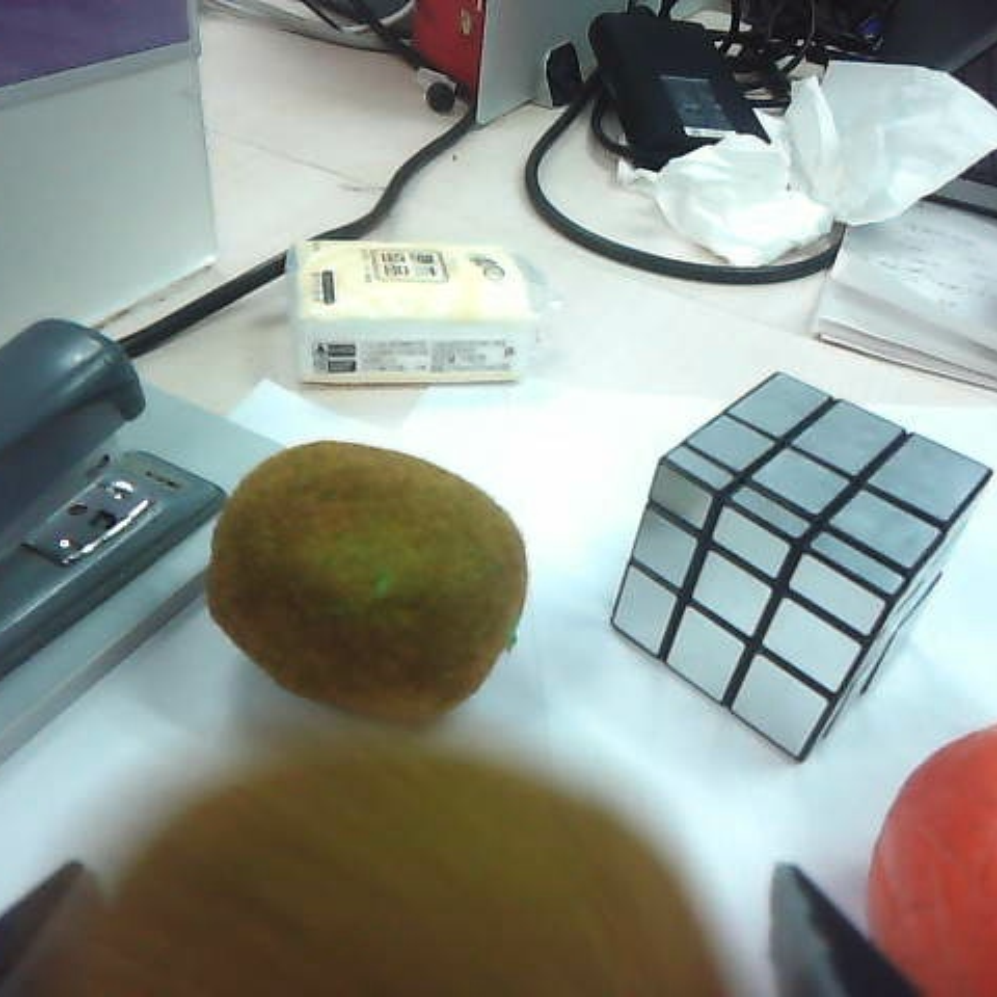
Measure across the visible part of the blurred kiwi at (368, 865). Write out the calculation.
Real span ≈ 10.9 cm
Opposite edges: (119, 865), (669, 865)
Apparent span = 669 − 119 = 550 px
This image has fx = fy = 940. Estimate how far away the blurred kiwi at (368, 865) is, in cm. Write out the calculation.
Distance = focal length × real span ÷ apparent span = 940 × 10.9 ÷ 550 = 18.6 cm
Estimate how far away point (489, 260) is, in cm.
32.9
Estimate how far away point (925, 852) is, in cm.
15.3
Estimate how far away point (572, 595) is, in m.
0.252
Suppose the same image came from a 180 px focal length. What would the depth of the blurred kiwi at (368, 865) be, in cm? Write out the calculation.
Distance = focal length × real span ÷ apparent span = 180 × 10.9 ÷ 550 = 3.6 cm
